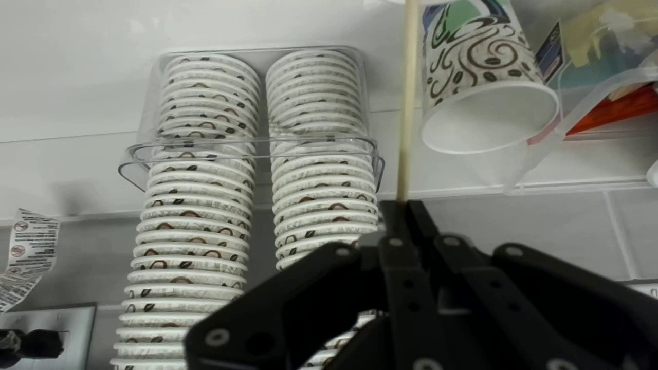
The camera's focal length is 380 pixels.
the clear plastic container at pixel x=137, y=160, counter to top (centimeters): 11.4
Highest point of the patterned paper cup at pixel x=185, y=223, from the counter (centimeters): 16.4
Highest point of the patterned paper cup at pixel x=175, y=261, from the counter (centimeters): 19.3
